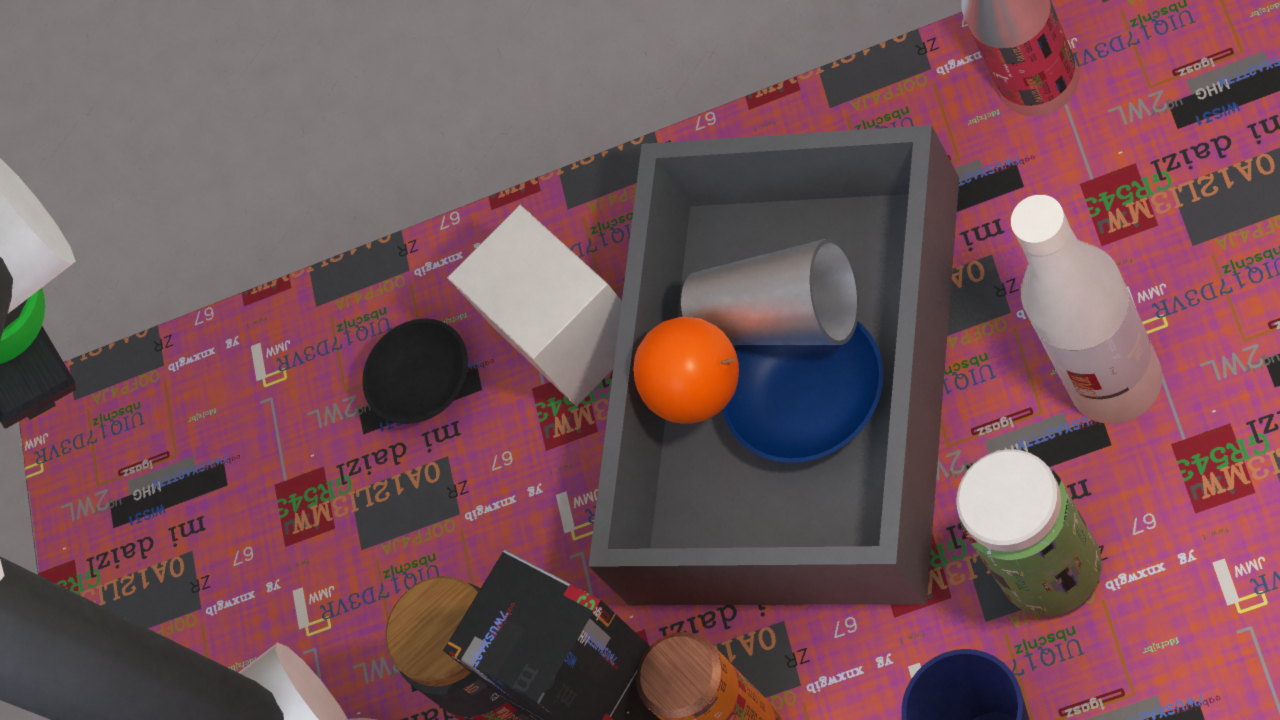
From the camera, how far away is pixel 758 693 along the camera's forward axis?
1.720 metres

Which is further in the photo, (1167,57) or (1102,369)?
(1167,57)

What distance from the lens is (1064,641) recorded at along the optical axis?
1.717 m

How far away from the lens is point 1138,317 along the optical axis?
169.8 cm

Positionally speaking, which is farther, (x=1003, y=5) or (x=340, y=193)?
(x=340, y=193)

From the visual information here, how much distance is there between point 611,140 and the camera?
10.093ft

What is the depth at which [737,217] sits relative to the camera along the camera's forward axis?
6.287 feet

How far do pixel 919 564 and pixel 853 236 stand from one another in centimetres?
25.1

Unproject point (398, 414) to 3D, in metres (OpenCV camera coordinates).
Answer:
(-0.167, 0.038, 1.934)

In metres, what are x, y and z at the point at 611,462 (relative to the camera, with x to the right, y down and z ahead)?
(-0.018, 0.065, 1.789)

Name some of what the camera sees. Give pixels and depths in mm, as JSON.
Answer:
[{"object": "bottle", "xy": [1084, 317], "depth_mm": 1637}, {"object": "jar", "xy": [1028, 532], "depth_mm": 1616}]

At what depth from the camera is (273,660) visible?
65.82 inches

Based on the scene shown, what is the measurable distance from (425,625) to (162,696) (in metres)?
0.267

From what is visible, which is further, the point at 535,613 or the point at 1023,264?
the point at 1023,264

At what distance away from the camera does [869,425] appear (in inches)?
71.59

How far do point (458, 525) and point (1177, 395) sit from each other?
48.8 centimetres

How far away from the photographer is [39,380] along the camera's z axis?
5.410 feet

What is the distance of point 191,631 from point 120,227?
1.401 meters
